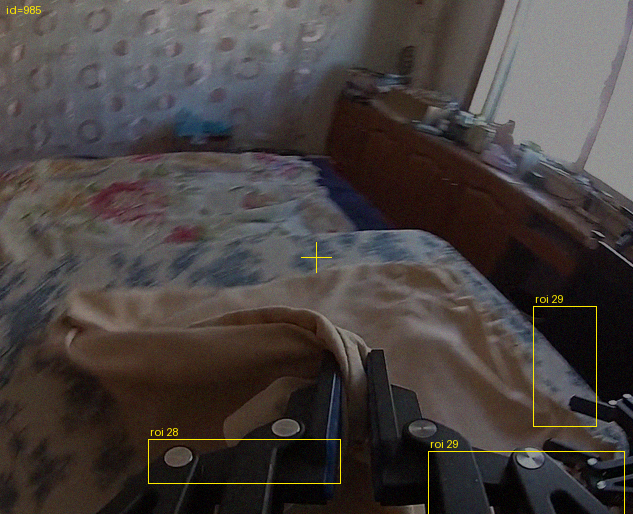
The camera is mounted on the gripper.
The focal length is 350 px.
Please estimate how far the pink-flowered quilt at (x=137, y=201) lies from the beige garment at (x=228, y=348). About 998mm.
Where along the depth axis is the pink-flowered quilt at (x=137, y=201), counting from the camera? About 969mm from the camera.
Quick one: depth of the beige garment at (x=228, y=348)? That's 139mm.
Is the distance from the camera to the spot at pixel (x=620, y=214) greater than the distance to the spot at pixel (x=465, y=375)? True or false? true
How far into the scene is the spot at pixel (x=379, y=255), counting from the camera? The spot at pixel (x=379, y=255) sits about 465mm away.
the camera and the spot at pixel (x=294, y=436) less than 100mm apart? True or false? true
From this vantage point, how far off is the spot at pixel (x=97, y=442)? That's 182mm.
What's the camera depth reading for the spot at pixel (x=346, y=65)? About 2066mm from the camera.
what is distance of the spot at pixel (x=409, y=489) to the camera 57mm, roughly.
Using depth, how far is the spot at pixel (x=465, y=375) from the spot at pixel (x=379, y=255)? Roughly 210mm in a straight line.
